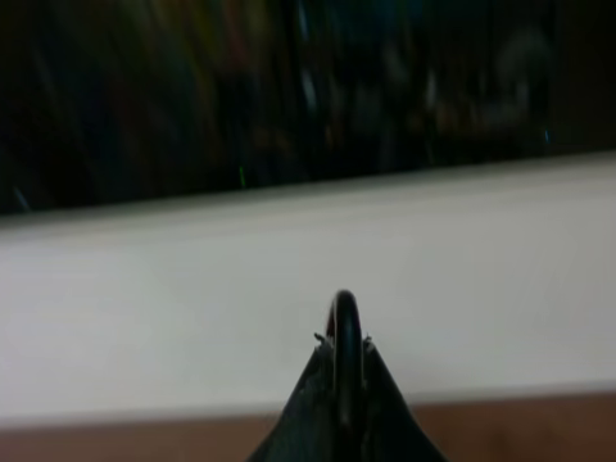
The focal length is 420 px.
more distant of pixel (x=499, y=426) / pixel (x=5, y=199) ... pixel (x=5, y=199)
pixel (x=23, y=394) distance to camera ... 772 mm
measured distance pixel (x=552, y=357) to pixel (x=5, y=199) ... 943 mm
